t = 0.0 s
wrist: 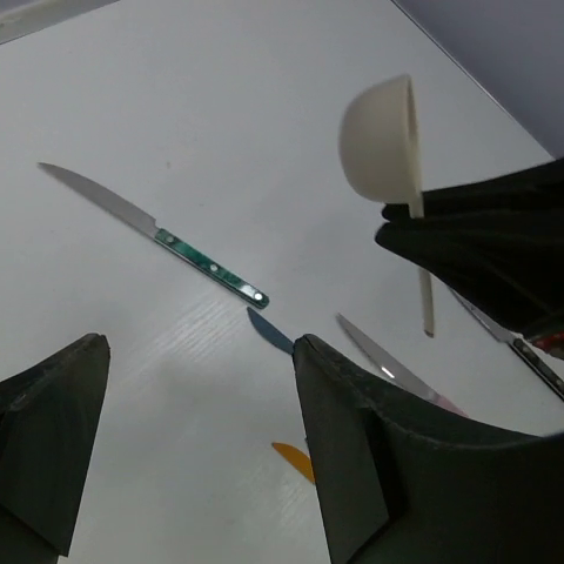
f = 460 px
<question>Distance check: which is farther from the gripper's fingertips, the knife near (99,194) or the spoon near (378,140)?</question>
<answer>knife</answer>
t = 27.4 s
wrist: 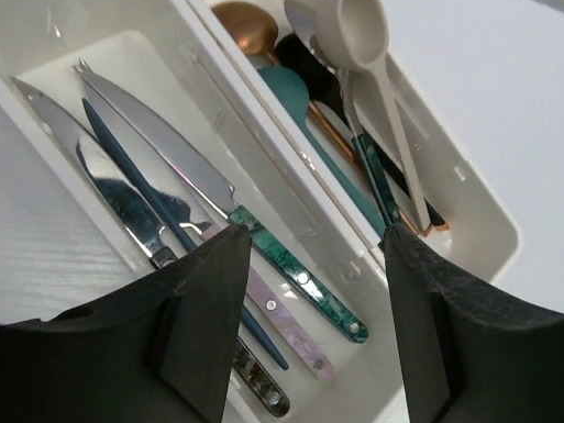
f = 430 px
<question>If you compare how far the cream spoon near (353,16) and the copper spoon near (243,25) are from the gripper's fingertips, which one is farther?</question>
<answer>copper spoon</answer>
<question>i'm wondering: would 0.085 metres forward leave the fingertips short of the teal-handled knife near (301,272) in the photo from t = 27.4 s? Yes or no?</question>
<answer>no</answer>
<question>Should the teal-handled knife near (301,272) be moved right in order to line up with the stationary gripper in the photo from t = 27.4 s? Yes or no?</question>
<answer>yes</answer>
